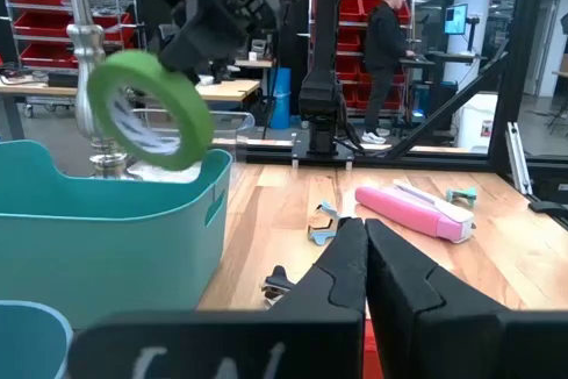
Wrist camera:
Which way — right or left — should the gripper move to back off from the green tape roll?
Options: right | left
right
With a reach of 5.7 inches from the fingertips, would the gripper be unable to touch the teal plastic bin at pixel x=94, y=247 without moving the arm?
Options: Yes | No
Yes
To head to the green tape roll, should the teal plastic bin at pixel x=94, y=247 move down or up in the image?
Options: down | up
up
